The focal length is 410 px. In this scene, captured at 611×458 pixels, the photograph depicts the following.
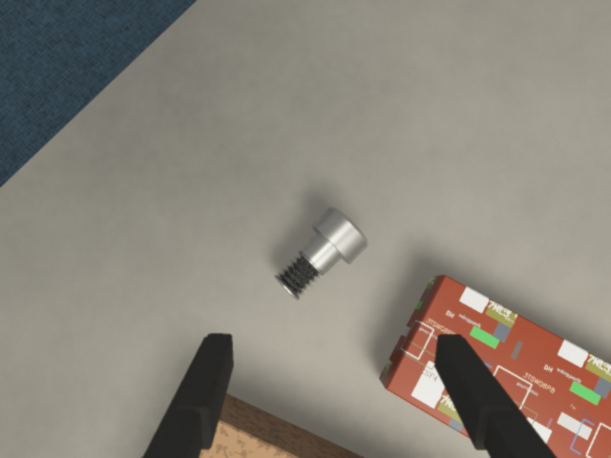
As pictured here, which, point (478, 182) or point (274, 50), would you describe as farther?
point (274, 50)

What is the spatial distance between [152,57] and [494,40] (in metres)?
0.222

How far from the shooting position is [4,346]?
0.249 metres

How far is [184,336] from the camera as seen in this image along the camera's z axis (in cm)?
24.4

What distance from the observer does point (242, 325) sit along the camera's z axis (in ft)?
0.799

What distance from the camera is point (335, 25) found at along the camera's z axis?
27.1 centimetres

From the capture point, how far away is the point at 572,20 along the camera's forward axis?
0.263 meters

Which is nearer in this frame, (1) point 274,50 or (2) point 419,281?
(2) point 419,281

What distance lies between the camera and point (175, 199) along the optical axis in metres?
0.258

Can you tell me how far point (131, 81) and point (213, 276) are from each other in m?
0.141

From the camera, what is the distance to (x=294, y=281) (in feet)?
0.734

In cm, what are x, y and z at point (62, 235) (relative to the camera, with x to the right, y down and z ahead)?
(-15.2, 0.4, 25.8)

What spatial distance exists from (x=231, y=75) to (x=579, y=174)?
0.224 meters

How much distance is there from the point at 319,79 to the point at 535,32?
140 mm

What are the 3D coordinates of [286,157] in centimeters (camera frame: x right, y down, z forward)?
(-1.2, -4.4, 25.8)

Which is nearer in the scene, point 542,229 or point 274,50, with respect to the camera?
point 542,229

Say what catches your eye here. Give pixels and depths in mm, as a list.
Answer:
- bolt (324, 251): 223 mm
- box (517, 360): 205 mm

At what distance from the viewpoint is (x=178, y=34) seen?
10.86 inches
